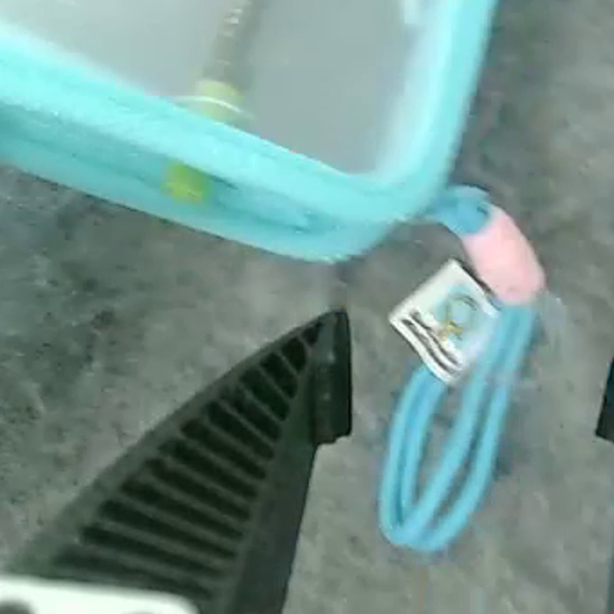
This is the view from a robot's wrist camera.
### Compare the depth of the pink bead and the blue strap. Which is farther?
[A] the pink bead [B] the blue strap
B

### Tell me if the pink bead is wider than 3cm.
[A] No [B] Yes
A

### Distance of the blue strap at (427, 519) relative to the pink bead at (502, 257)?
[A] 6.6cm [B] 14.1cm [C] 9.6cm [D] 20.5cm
C

